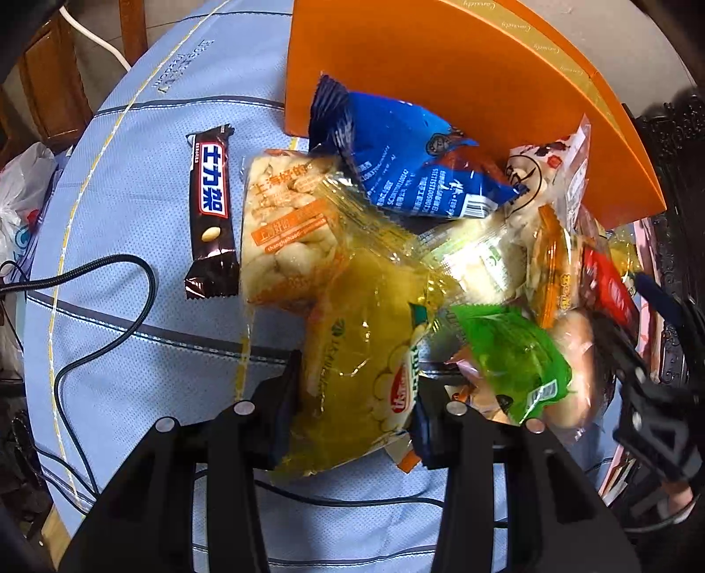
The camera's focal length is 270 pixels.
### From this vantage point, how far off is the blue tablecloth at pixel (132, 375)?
11.6 centimetres

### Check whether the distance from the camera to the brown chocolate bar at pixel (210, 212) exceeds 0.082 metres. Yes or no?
Yes

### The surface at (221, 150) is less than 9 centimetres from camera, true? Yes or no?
No

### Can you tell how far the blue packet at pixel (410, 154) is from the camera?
10.3 centimetres

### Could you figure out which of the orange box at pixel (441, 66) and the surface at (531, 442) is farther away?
The orange box at pixel (441, 66)

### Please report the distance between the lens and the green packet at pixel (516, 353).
9.7 centimetres

